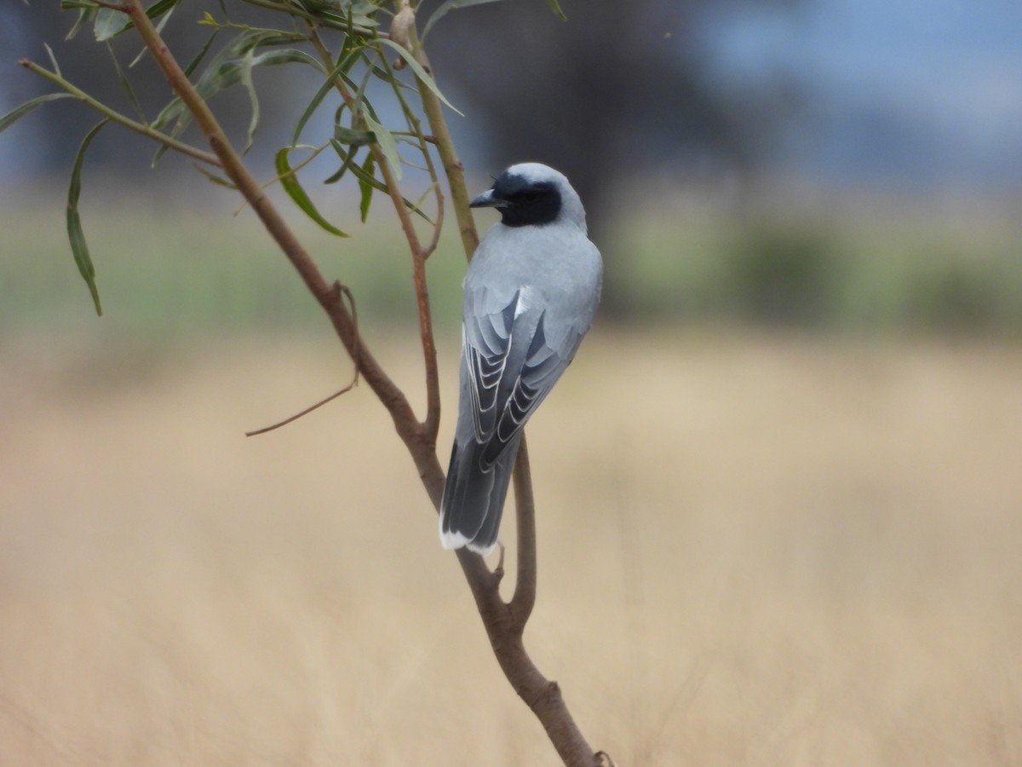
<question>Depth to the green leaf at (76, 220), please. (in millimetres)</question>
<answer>Close to 1132 mm.</answer>
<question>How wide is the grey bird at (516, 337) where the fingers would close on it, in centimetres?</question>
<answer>Approximately 8.9 cm.</answer>
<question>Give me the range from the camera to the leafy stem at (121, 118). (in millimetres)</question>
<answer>1026 mm from the camera.</answer>
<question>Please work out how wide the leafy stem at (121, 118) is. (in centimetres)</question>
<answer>I'd put it at 0.7 cm.</answer>
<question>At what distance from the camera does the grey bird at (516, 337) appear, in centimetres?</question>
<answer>Depth: 119.5 cm.</answer>
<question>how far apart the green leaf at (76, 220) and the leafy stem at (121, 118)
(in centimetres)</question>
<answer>Best guess: 13.4 cm.</answer>
